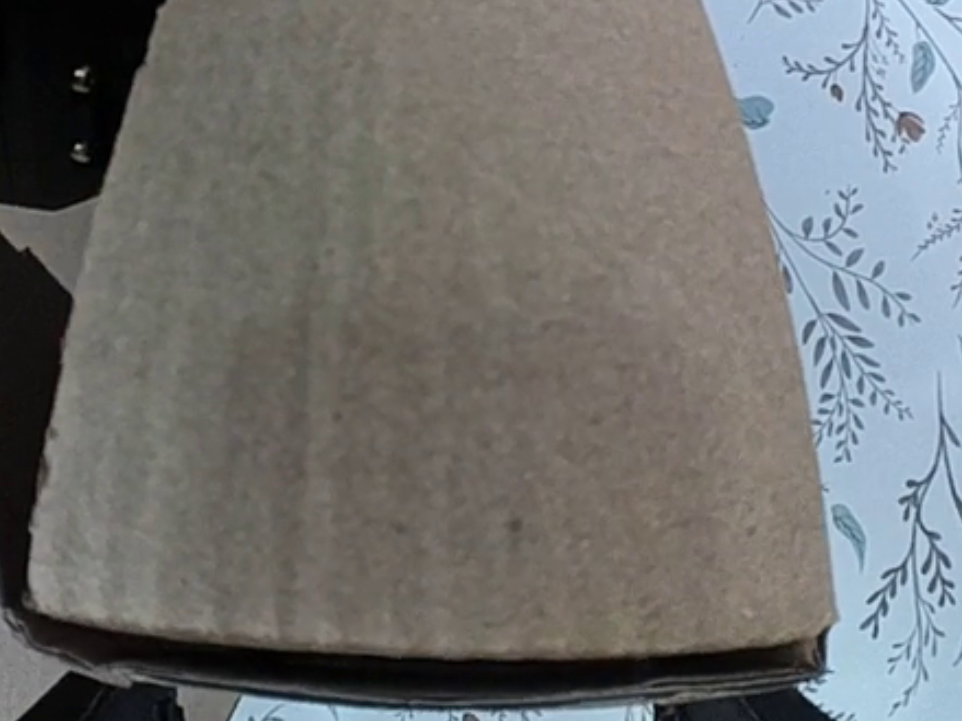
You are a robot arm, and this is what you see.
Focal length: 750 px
Query: What is the distance between the camera and the cardboard at pixel x=424, y=413 in cm? Just the number.
Result: 5.2
Query: how to center the jaws on the cardboard at pixel x=424, y=413? left or right, up or down, how much
In cm, please. Just the number. Positive means left and up.
Result: [0.0, 5.5]
